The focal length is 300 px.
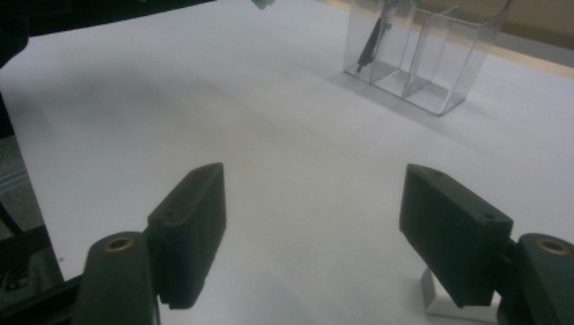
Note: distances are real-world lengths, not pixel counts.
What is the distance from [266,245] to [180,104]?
18.2 cm

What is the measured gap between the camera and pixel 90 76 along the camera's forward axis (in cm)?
33.6

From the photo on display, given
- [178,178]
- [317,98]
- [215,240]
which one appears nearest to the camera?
[215,240]

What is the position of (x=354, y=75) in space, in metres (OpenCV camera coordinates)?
(0.078, -0.101, 0.339)

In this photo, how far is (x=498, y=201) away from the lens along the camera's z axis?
209 millimetres

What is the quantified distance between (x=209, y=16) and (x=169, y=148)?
1.093 feet

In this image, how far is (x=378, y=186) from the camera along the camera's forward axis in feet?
0.715

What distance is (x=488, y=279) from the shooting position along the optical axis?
0.228 ft

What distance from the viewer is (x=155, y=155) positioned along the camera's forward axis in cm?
24.2

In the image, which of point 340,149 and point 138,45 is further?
point 138,45

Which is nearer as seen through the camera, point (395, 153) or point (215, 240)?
point (215, 240)

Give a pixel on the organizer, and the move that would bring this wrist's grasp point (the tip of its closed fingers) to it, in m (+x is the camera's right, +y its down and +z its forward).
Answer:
[432, 61], offset (0.121, -0.096, 0.148)

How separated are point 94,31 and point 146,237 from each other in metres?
0.488

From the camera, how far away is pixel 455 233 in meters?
0.075

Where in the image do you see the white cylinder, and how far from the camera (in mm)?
[440, 301], 143 mm

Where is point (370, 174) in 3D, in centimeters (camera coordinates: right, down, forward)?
(6.4, 0.9, 22.7)

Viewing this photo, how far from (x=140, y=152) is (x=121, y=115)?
0.210ft

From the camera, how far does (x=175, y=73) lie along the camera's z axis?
342 mm

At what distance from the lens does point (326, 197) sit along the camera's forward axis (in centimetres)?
21.0
